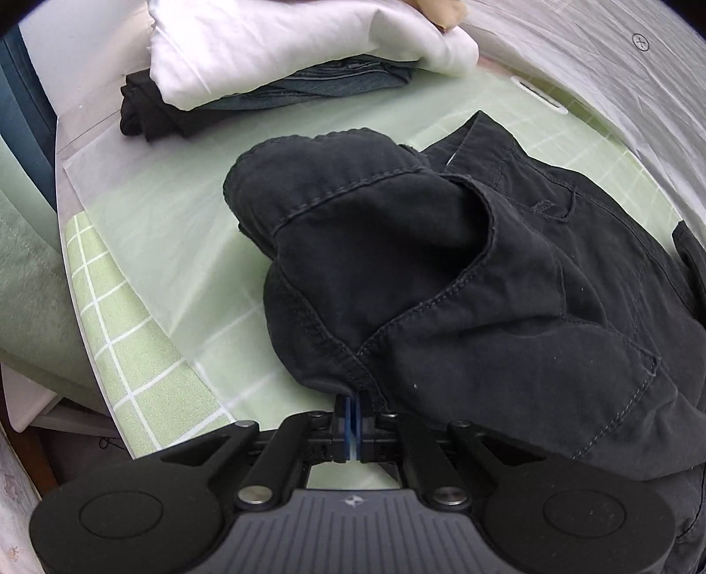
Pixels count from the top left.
Operator: In this picture, how far from the camera is the surface at (167, 297)? Report lengths in cm. Digits only.
Robot: 18.7
Operator: In this picture, how far from the camera is the surface at (358, 479)? Report lengths in cm. Digits only.
Robot: 15.9
Operator: In this picture, how far from the camera is the surface at (461, 432)? Report lengths in cm. Digits only.
Robot: 8.9
